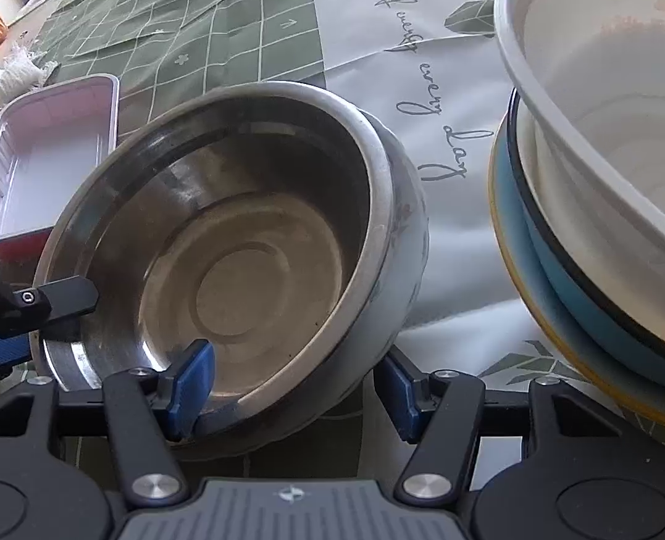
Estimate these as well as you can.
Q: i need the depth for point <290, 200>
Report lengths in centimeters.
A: Estimated at 19.3 centimeters.
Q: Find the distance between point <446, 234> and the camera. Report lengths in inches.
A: Looks like 7.8 inches.
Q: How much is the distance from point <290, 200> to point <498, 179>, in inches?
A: Around 3.6 inches.
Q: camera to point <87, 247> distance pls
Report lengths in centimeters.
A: About 18.2 centimeters.
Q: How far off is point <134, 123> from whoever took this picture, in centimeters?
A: Close to 33.6 centimeters.
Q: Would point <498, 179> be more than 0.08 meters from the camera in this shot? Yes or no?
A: yes
